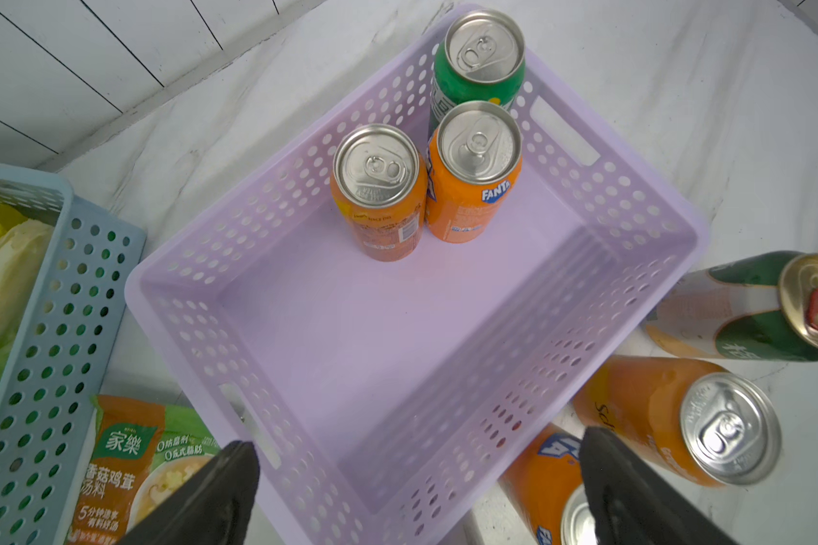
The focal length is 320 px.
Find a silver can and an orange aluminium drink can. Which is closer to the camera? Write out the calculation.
Silver can: at (729, 424), depth ≈ 17.5 cm
Orange aluminium drink can: at (378, 184), depth ≈ 20.0 cm
Comparison: 17.5 < 20.0
Closer: silver can
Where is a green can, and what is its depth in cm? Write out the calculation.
Location: (481, 49)
Opposite edges: (434, 71), (523, 78)
Span in the image = √((523 - 434)² + (78 - 71)²) = 89 px
Real span ≈ 6.0 cm
Depth = focal length × real span / span in the image = 320 × 6.0 / 89 = 21.6 cm
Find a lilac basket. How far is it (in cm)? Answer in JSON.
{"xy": [401, 371], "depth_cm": 28.5}
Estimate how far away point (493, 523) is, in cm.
26.9
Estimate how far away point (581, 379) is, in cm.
20.9
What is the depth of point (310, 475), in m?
0.241
